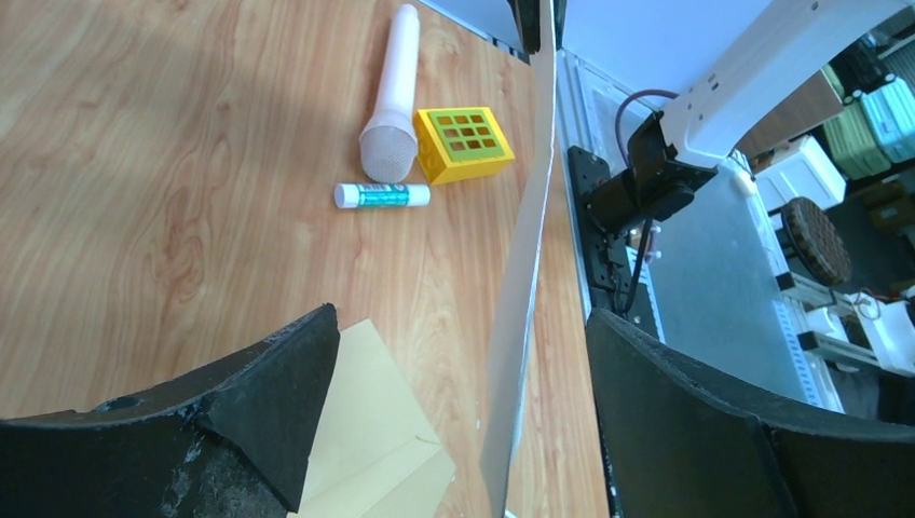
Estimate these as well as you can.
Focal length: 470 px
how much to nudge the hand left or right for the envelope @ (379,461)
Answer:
About 5.7 cm left, I think.
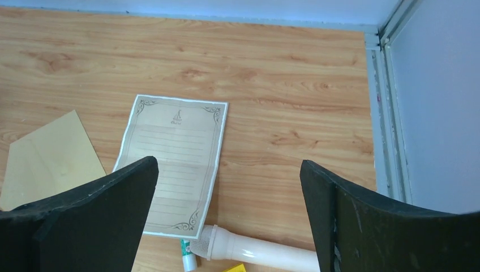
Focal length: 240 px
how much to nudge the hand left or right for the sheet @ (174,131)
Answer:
About 11.5 cm left, I think.
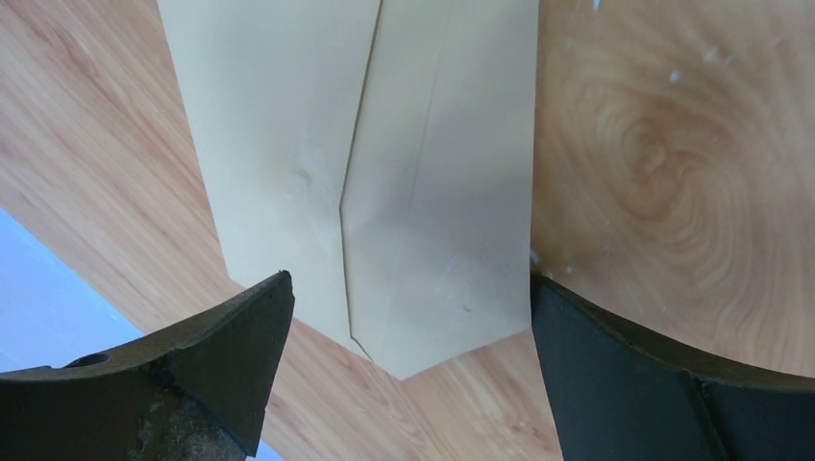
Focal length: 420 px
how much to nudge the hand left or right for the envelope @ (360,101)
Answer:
About 1.6 cm left, I think.
